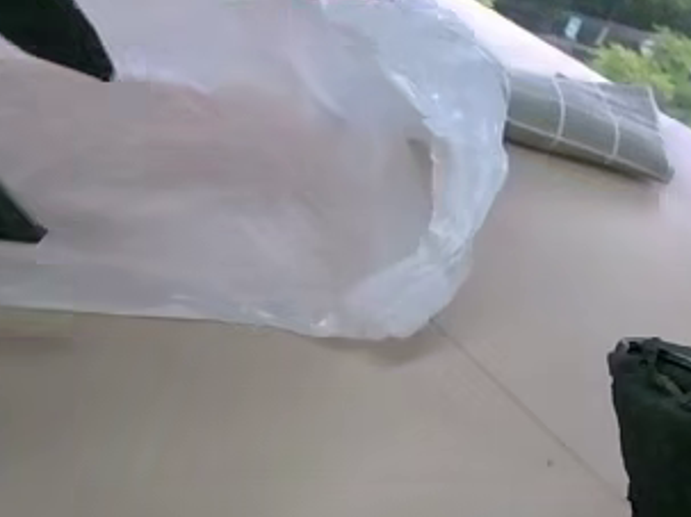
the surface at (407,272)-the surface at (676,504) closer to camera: surface at (676,504)
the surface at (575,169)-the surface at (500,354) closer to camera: surface at (500,354)
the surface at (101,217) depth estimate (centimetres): 33.7
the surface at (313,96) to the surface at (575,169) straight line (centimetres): 29.4
